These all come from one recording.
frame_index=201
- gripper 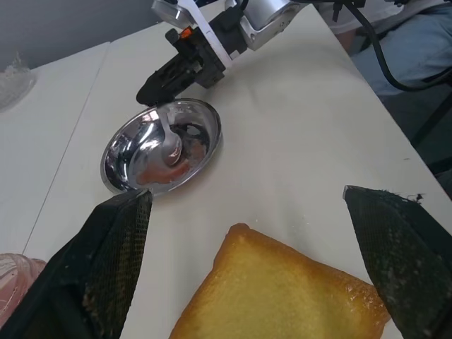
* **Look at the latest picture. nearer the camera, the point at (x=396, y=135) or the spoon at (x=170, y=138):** point at (x=396, y=135)
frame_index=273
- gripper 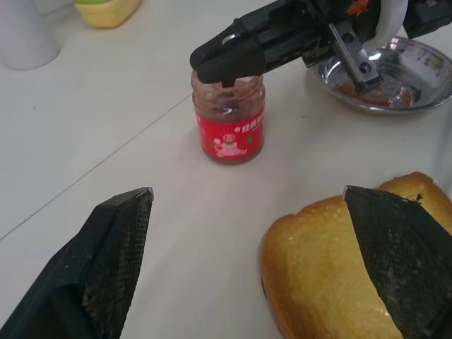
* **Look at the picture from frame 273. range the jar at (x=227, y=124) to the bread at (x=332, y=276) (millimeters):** 123
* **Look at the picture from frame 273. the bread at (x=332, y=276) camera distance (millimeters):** 163
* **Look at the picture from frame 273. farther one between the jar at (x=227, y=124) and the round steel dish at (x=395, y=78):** round steel dish
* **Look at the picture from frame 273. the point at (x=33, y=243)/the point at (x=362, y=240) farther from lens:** point at (x=33, y=243)
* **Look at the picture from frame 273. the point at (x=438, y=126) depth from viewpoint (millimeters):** 258
